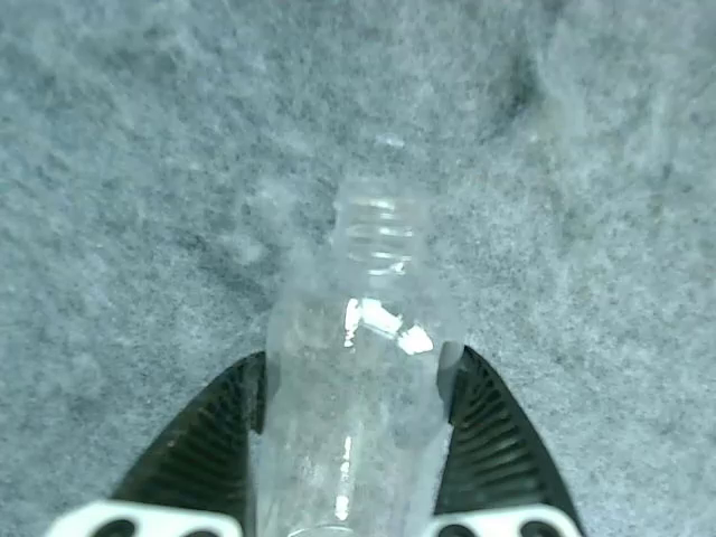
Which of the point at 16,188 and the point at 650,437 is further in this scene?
the point at 650,437

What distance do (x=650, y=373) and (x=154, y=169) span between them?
15.0 cm

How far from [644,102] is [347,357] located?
0.342 ft

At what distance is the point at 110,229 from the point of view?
0.130 metres

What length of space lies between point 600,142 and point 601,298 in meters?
0.043

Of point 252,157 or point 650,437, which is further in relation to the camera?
point 650,437

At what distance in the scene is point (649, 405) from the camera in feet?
0.501

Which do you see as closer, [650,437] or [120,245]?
[120,245]

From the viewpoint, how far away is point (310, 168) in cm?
13.2

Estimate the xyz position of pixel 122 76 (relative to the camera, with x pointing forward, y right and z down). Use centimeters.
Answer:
(12.4, -6.1, -4.7)

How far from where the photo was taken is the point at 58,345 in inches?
5.31

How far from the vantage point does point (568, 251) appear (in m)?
0.141

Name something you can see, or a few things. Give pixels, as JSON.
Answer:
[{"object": "clear bottle", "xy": [358, 425]}]

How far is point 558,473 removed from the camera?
0.281 ft

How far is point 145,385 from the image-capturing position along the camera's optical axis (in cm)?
13.9

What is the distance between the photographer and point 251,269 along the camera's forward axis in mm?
135

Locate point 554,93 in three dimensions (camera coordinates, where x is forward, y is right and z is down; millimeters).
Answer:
(133, 48, -46)

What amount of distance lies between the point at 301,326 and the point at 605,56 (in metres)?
0.106
